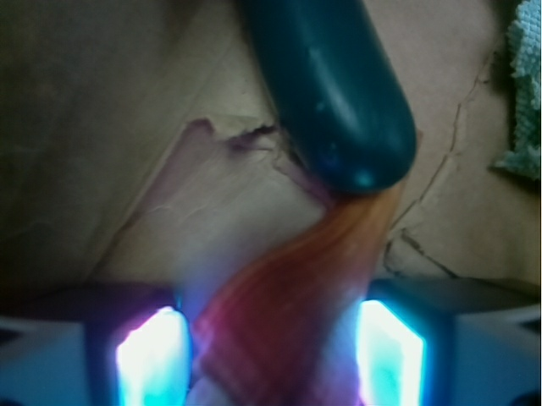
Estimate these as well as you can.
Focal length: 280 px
In this picture, how far from the camera is the dark green capsule seen at 340,93, in metres?
0.056m
Let me check the distance from the dark green capsule seen at 340,93 to pixel 432,34. Use metres.
0.041m
What distance is pixel 472,229 from the camera at, in metres?
0.069m
How far is pixel 330,77 located from pixel 472,229, in metres?
0.054m
How much is the distance from pixel 453,81 to pixel 389,45, in metres?
0.020m
